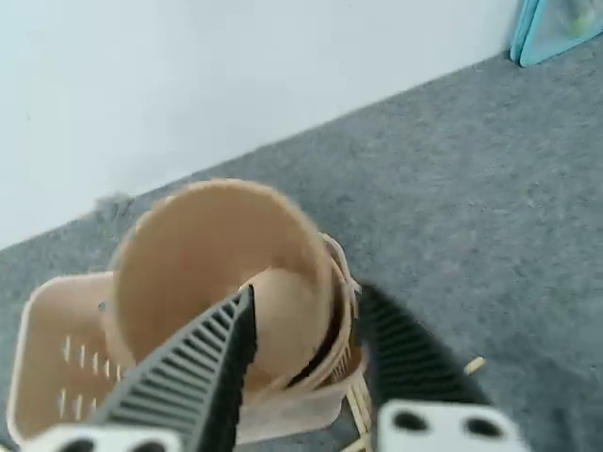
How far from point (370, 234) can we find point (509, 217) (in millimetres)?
127

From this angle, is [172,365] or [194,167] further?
[194,167]

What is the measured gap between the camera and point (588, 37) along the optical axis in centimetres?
52.7

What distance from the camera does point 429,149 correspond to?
0.434 meters

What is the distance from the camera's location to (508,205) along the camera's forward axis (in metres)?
0.394

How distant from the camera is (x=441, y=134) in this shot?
44.4cm

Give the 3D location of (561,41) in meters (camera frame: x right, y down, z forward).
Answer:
(0.322, -0.231, 0.526)

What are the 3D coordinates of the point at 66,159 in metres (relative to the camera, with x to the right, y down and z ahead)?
(-0.214, -0.063, 0.390)

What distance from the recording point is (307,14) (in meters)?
0.379

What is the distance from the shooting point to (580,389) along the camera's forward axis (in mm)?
313

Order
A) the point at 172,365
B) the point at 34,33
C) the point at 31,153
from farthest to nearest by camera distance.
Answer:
1. the point at 31,153
2. the point at 34,33
3. the point at 172,365

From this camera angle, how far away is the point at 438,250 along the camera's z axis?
37.3cm

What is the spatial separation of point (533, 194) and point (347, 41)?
0.757 feet

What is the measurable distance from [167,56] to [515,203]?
1.098 feet

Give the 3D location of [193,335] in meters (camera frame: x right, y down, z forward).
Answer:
(-0.026, 0.026, 0.102)

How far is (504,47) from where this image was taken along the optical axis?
52.5 cm

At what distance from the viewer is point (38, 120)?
1.147 feet

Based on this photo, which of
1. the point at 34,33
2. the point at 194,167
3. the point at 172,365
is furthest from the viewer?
the point at 194,167

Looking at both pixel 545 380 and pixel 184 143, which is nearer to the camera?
pixel 545 380

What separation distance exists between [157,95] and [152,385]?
34.1 cm

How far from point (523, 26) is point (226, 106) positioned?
358 millimetres

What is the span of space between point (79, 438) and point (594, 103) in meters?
0.550
